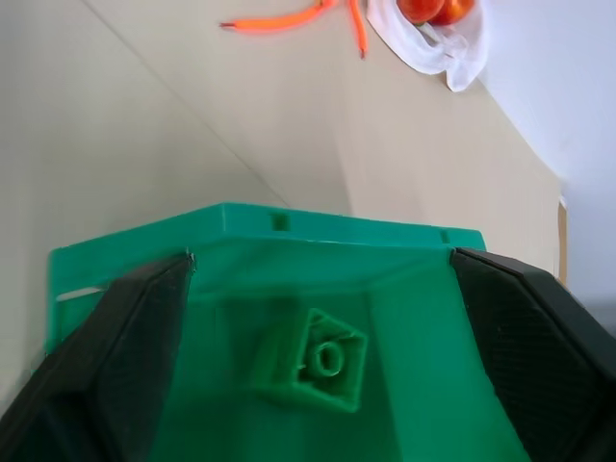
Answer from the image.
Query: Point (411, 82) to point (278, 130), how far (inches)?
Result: Roughly 8.6 in in a straight line.
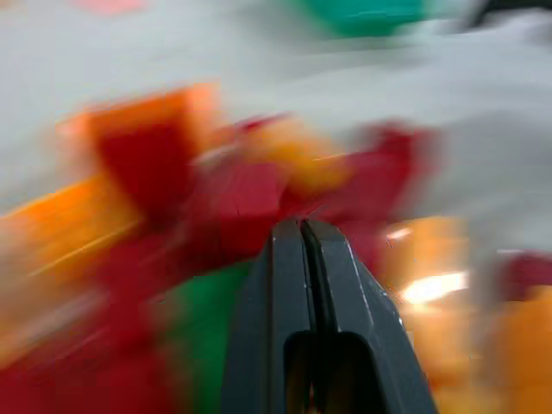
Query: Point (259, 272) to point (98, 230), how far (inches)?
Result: Roughly 3.6 in in a straight line.
